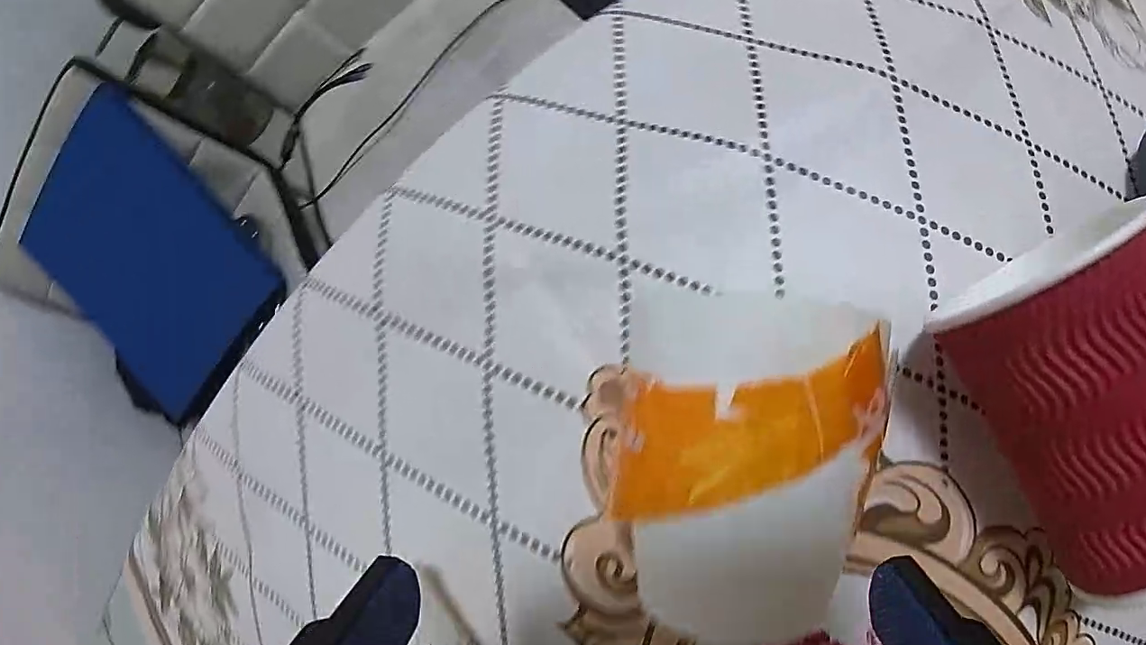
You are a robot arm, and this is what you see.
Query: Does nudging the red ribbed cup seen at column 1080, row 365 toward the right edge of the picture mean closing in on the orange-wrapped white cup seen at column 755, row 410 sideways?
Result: No.
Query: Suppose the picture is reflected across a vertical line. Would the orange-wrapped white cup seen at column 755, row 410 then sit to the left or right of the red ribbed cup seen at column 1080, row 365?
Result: Right.
